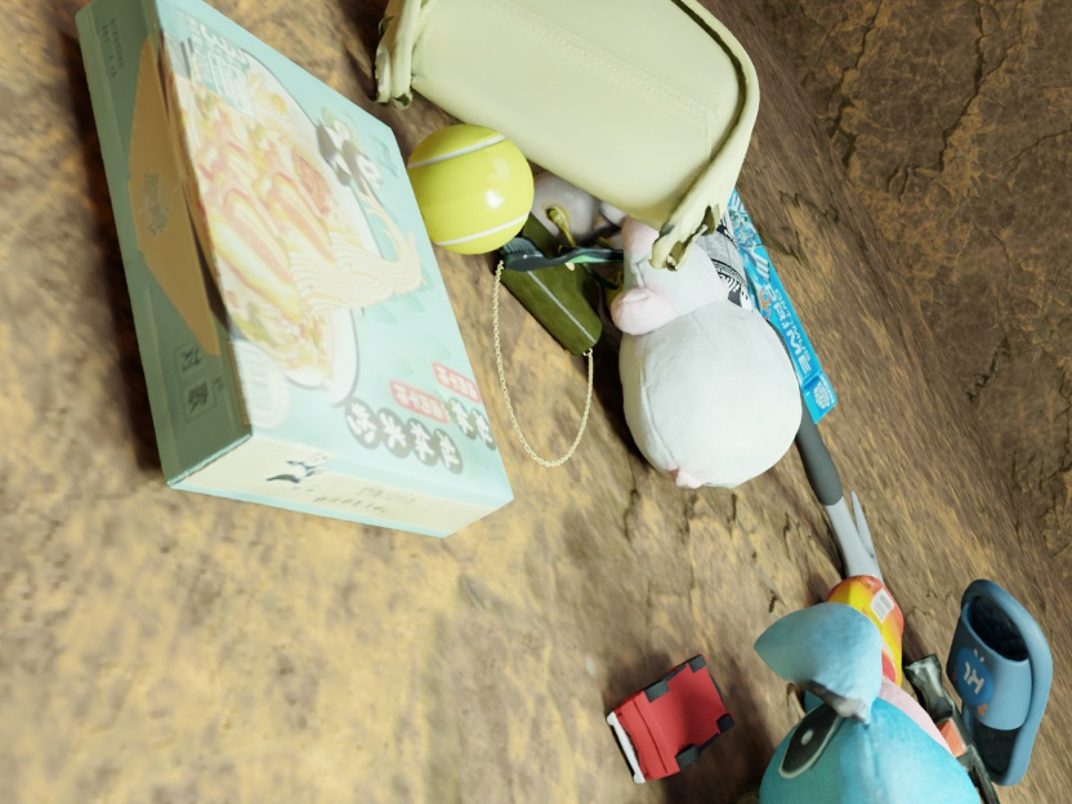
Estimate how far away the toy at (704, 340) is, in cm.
72.8
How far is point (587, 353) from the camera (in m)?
0.632
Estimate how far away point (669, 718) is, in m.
0.547
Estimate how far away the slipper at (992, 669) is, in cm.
99.5
